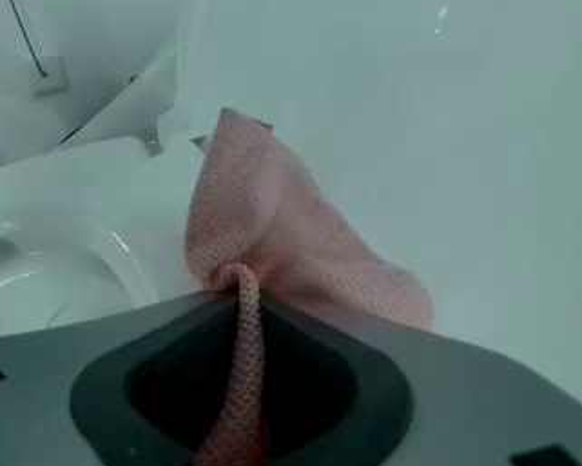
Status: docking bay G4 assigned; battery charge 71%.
How far is the point located at column 29, row 194 from me, looking through this camera? Round it.
Around 15 cm
what's the real distance point column 294, row 33 to the point located at column 29, row 194
Round it.
Around 22 cm
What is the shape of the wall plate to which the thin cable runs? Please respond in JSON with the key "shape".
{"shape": "square"}
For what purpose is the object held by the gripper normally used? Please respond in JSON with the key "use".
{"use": "wiping and cleaning surfaces"}
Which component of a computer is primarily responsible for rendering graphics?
The graphics processing unit (GPU).
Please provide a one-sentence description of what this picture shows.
A robotic gripper holds a pink textured cloth against a smooth white surface beside a toilet bowl, with a cable running to a plate on the wall in the background.
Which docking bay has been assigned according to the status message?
The assigned docking bay is G4.
